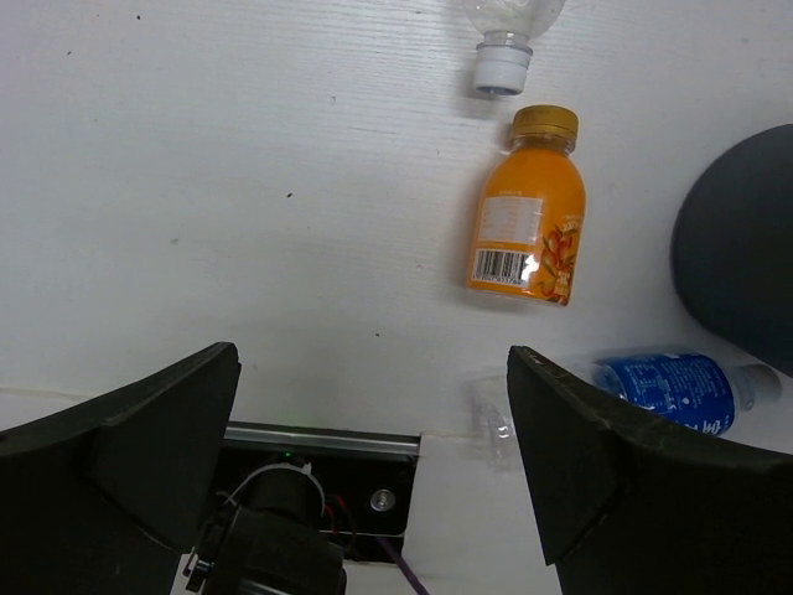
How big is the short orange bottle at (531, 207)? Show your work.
Physical size: about 11.4 cm
Opposite edges: (516, 295), (549, 106)
Size in pixels = sqrt((549 - 516)^2 + (295 - 106)^2) = 192 px
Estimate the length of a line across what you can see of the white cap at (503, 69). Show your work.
Physical size: about 2.8 cm
Opposite edges: (476, 67), (525, 72)
Size in pixels = sqrt((525 - 476)^2 + (72 - 67)^2) = 49 px
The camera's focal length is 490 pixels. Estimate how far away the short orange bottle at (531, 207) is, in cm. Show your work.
Depth = focal length * physical size / size in pixels = 490 * 11.4 / 192 = 29.1 cm
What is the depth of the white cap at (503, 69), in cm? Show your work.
Depth = focal length * physical size / size in pixels = 490 * 2.8 / 49 = 28.0 cm
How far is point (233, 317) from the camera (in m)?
0.348
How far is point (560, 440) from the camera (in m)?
0.103
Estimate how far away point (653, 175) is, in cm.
33.2
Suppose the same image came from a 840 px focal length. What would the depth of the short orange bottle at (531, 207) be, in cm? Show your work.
Depth = focal length * physical size / size in pixels = 840 * 11.4 / 192 = 49.9 cm
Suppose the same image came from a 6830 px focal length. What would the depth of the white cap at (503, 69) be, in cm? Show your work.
Depth = focal length * physical size / size in pixels = 6830 * 2.8 / 49 = 390.3 cm
